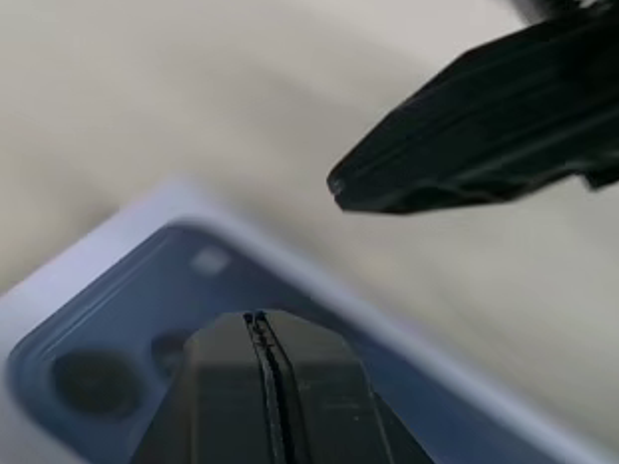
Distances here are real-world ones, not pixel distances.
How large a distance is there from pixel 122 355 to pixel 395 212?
0.204 ft

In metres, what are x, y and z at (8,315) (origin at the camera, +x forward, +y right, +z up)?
(0.139, -0.055, -0.015)

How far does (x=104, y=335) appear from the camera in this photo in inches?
5.83

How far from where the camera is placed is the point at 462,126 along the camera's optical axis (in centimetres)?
16.2

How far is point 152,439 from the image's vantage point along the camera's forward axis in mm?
69

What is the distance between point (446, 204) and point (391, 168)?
0.73 inches

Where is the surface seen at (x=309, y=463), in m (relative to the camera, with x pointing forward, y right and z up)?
(0.065, 0.000, -0.019)

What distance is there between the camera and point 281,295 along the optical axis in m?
0.179

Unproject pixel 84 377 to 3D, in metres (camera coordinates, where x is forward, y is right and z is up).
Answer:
(0.138, -0.040, -0.026)

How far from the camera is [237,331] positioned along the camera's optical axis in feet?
0.278

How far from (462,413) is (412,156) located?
0.060 m

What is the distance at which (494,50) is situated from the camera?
167mm

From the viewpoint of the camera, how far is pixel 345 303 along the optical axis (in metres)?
0.189

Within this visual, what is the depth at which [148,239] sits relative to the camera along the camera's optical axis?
174mm

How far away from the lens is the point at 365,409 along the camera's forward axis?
7.2 centimetres
